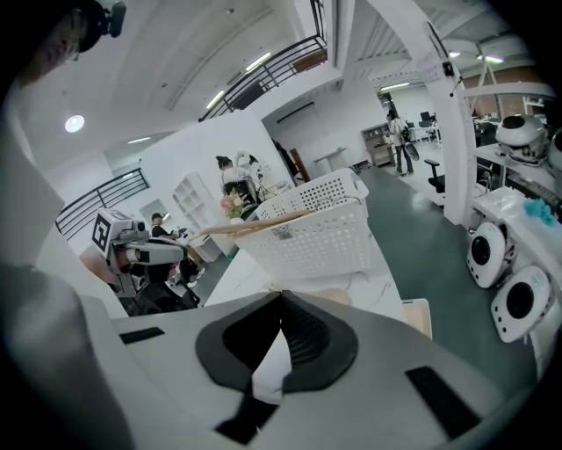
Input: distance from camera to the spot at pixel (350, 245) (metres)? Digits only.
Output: 0.27
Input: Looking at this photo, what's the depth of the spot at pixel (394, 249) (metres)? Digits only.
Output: 1.05
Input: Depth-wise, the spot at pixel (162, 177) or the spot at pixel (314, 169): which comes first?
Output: spot at pixel (162, 177)
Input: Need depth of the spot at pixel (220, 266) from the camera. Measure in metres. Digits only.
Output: 2.54
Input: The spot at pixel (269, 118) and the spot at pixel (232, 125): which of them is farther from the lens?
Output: spot at pixel (269, 118)
